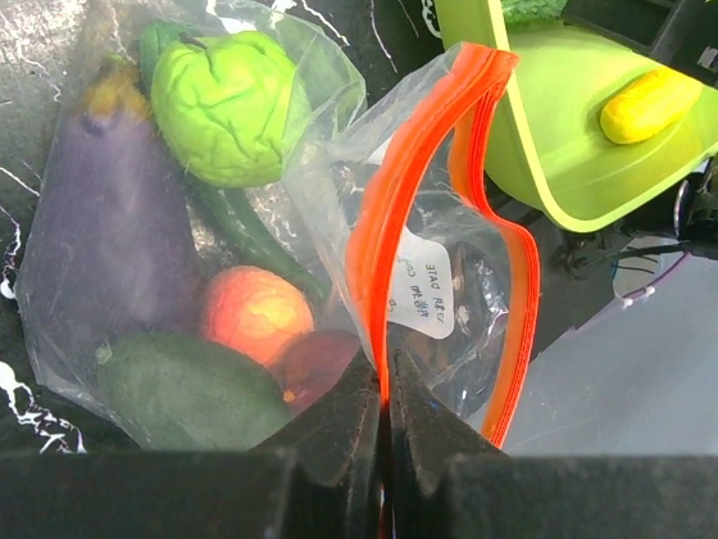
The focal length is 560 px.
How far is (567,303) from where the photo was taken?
509mm

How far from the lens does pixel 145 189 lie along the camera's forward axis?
292 millimetres

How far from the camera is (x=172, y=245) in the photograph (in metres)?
0.296

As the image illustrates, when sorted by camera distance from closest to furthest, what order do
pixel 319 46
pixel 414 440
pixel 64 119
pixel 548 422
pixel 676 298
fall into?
pixel 414 440, pixel 64 119, pixel 319 46, pixel 548 422, pixel 676 298

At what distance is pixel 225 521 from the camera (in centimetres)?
3.1

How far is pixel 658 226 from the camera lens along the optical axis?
1.549 feet

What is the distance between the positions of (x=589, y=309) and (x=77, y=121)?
0.453m

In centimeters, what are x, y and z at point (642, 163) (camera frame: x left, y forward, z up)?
(-23.8, 45.2, 8.9)

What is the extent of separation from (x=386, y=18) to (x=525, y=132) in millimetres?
117

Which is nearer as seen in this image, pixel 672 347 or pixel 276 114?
pixel 276 114

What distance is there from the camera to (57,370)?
29.8 cm

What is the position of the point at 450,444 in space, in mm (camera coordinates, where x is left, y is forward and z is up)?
(-14, 80, -26)

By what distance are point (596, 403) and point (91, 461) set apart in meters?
0.610

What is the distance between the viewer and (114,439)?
31.9 cm

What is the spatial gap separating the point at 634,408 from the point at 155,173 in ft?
1.848

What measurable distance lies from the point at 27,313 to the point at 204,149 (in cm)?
12.7

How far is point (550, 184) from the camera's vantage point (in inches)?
17.76

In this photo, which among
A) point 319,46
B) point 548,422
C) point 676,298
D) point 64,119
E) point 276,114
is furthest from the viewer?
point 676,298

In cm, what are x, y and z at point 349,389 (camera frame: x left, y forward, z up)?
(0.2, 10.7, -2.3)

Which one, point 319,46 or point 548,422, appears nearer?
point 319,46

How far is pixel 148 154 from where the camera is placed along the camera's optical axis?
0.950 feet

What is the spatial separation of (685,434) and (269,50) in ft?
2.318

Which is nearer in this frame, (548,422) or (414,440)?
(414,440)
